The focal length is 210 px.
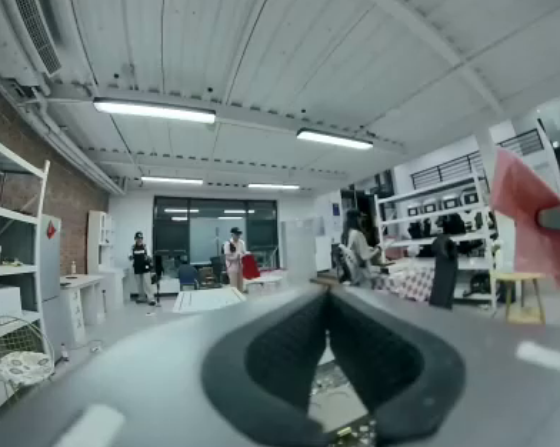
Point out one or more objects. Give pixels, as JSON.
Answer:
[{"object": "pink cloth", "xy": [532, 219]}]

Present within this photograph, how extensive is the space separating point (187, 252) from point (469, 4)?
21.460 feet

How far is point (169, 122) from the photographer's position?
2.65 m

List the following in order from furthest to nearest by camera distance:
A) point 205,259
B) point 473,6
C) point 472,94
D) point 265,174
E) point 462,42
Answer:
point 205,259
point 265,174
point 472,94
point 462,42
point 473,6

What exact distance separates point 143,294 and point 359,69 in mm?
5687

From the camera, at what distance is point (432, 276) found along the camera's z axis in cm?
214.3

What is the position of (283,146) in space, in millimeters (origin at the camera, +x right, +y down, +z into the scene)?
(36, -1319, 3559)

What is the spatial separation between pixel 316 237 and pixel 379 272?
3852 millimetres

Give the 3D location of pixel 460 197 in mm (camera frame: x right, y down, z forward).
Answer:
(2598, -275, 2448)

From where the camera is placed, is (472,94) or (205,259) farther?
(205,259)

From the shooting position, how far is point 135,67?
161.5cm

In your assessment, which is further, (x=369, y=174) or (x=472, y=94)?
(x=369, y=174)

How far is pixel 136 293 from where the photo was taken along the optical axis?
16.117 feet

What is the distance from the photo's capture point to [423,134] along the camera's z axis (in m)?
3.06

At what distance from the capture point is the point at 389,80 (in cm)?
181.9

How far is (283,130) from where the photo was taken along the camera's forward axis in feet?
8.49

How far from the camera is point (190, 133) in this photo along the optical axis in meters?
3.00

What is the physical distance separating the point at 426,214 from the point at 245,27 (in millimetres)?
3359
